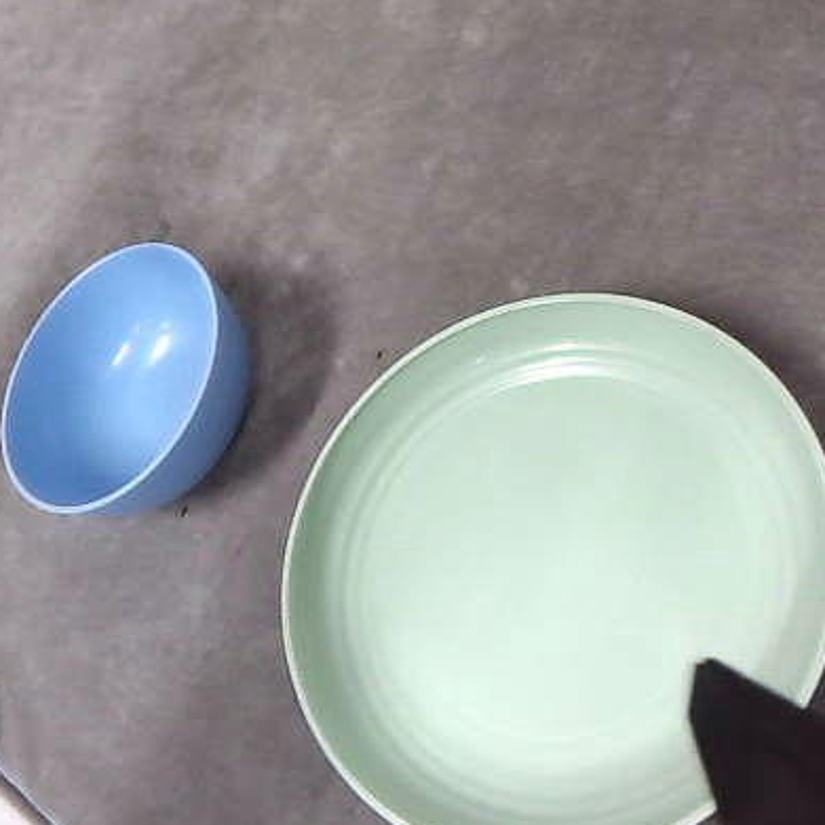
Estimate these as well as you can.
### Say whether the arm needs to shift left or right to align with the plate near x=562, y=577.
Right

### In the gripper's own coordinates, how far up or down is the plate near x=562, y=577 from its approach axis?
Down 8.9 cm

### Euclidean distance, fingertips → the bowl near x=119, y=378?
Roughly 40.3 cm

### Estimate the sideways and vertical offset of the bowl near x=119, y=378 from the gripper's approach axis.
Left 11.7 cm and down 6.8 cm

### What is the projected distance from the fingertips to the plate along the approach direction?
Roughly 19.8 cm

